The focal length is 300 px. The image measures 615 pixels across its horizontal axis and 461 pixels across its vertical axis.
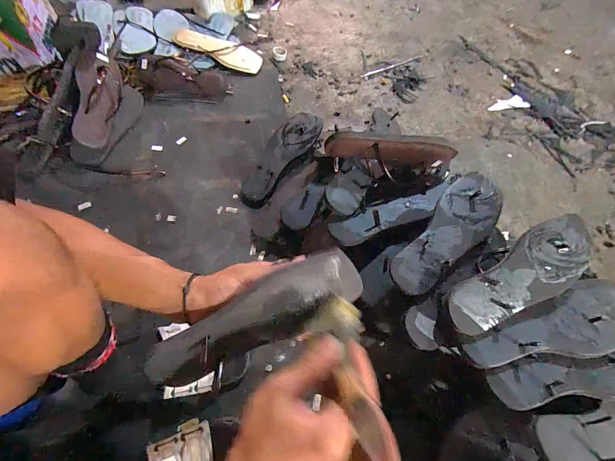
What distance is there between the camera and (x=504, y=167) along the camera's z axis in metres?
0.73

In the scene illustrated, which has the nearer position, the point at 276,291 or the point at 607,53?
the point at 276,291

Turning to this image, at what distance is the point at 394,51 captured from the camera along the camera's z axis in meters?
0.94

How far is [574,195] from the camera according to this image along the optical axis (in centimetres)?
71.4

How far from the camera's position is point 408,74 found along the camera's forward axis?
2.949 ft

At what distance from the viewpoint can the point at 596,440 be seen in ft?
1.10

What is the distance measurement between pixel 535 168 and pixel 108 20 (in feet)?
4.05

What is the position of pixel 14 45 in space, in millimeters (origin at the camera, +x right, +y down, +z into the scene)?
(-664, -420, 671)

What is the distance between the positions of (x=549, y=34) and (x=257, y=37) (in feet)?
3.33

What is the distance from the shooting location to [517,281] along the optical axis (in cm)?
38.6

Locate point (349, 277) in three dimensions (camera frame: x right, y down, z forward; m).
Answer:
(0.045, 0.050, 0.315)

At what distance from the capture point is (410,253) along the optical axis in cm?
42.4

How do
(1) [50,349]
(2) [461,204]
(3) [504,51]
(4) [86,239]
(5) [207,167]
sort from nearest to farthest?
1. (1) [50,349]
2. (4) [86,239]
3. (2) [461,204]
4. (5) [207,167]
5. (3) [504,51]

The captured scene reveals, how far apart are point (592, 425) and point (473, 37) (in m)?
1.15

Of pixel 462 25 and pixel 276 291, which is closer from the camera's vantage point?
pixel 276 291

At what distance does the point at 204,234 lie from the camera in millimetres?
619

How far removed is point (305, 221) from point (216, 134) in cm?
32.9

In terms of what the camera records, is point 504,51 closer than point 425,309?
No

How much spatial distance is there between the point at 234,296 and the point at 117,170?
0.53 meters

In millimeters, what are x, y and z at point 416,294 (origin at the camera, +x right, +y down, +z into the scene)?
(152, 89, 410)

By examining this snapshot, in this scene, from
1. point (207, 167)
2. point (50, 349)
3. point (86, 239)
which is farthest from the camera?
point (207, 167)

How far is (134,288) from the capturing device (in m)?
0.31

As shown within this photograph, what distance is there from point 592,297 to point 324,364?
42.0 cm
